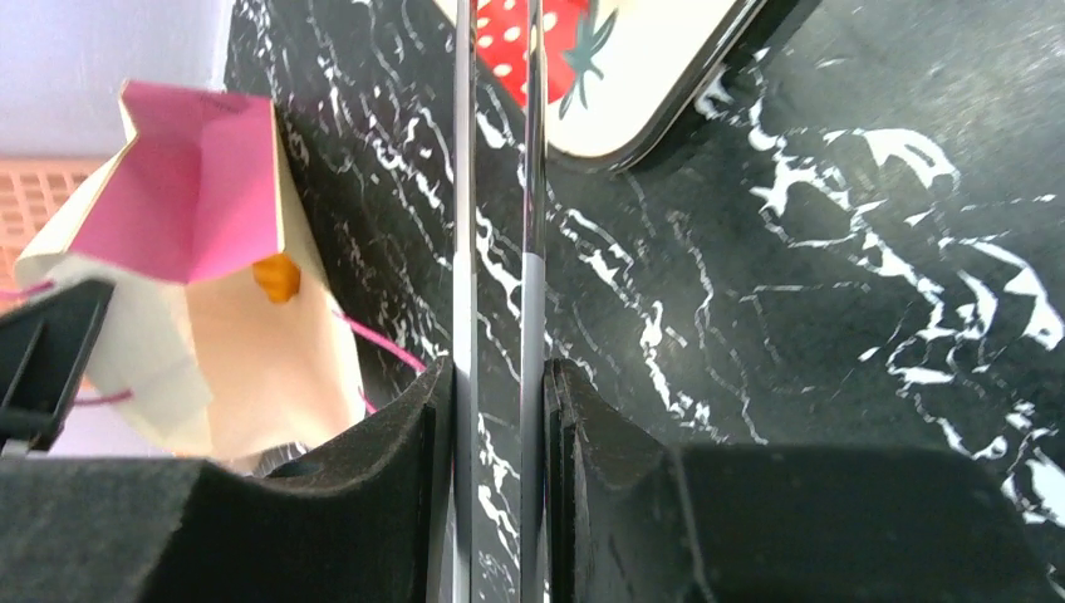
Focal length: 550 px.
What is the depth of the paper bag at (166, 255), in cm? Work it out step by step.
Actual size: about 21.3 cm
Opposite edges: (127, 142), (236, 456)
Apparent size = sqrt((236 - 127)^2 + (456 - 142)^2) = 332 px
Depth = focal length * actual size / apparent size = 550 * 21.3 / 332 = 35.3 cm
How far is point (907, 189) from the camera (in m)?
0.165
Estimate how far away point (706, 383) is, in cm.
22.9
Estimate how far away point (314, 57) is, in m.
0.421
